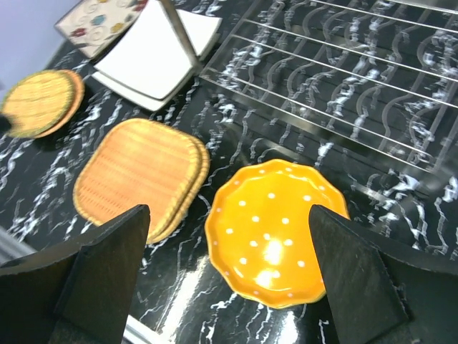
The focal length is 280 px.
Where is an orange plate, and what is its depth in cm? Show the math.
Position in the image: (261, 250)
Opposite edges: (252, 299), (294, 164)
Apparent size = √((294 − 252)² + (299 − 164)²) = 141 px
Actual size ≈ 19.2 cm
Distance = focal length × actual size / apparent size = 280 × 19.2 / 141 = 38.1 cm
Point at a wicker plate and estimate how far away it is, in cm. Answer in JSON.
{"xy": [145, 163], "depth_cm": 49.5}
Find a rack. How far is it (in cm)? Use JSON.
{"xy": [360, 74], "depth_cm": 48.1}
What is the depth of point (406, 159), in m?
0.410
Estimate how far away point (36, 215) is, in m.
0.545
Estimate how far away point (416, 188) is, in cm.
39.2
